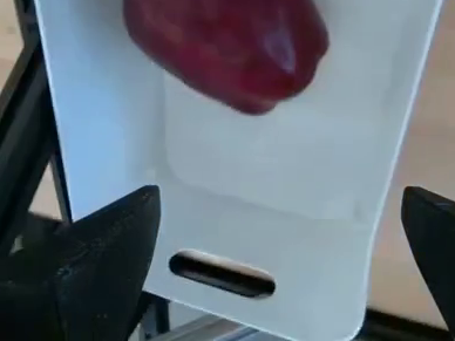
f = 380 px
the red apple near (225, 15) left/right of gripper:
left
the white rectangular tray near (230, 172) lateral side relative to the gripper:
left
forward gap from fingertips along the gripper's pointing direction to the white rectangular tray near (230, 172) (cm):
10.8
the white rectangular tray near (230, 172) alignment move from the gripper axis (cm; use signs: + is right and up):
-1.9, -4.3
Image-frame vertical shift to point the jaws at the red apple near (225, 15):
up
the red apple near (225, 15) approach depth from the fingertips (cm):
5.1
